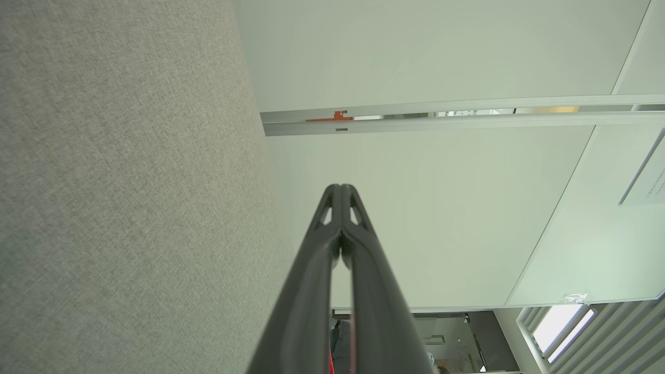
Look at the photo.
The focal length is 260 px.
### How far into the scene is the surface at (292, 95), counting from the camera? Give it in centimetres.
70.6 centimetres.

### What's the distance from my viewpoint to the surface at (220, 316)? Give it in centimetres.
26.0 centimetres.

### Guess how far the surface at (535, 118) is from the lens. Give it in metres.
0.699 metres.

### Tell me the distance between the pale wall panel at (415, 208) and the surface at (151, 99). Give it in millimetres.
850 millimetres.

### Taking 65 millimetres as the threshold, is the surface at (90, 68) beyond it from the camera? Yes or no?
Yes.

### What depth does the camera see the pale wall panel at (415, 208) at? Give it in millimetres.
899 millimetres.

